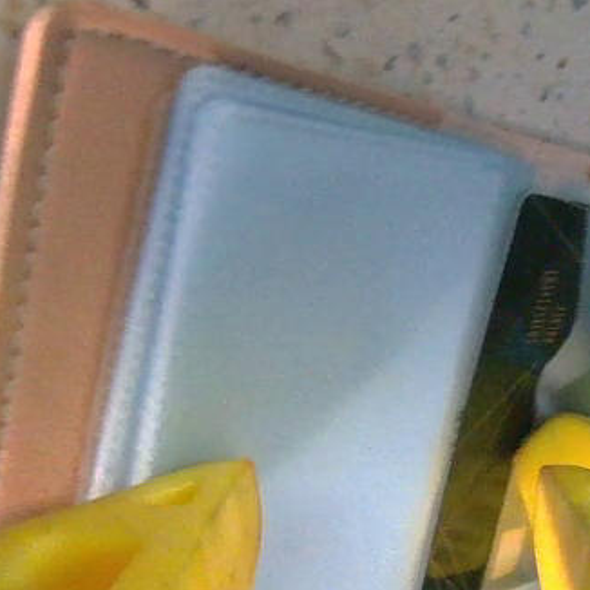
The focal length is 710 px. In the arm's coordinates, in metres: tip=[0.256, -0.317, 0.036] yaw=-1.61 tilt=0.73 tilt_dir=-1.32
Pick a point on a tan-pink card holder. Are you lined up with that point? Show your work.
Tan-pink card holder: at (78, 172)
Spot straight below the gripper: (325, 450)
Offset right in the picture ≈ -0.028 m
Offset up in the picture ≈ 0.044 m
Picture right, in the arm's axes = (cos(yaw), sin(yaw)) = (cos(-1.61), sin(-1.61)) = (-0.039, -0.999)
Picture up, in the arm's axes = (-sin(yaw), cos(yaw)) = (0.999, -0.039)
Move = offset right * picture right + offset up * picture up = -0.028 * (-0.039, -0.999) + 0.044 * (0.999, -0.039) = (0.045, 0.026) m
Target = tip + move = (0.256, -0.317) + (0.045, 0.026) = (0.301, -0.291) m
Distance to move = sqrt(0.045^2 + 0.026^2) = 0.052 m
Lined up (within 0.02 m)? 0.052 >= 0.02, so no
